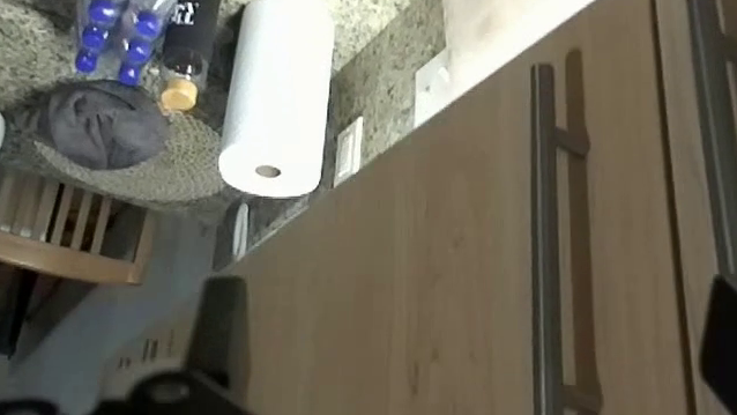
Input: Verify: the door handles at (546, 275) has smaller depth from the camera than the paper towels at (277, 101).
(a) Yes (b) No
Output: a
Input: How far is the surface at (441, 176) from where the picture was taken?
(a) 29 centimeters (b) 53 centimeters
Output: b
Input: Depth-wise, how much farther is the surface at (46, 339) than the surface at (685, 311)?
(a) 100 centimeters (b) 174 centimeters (c) 304 centimeters
Output: c
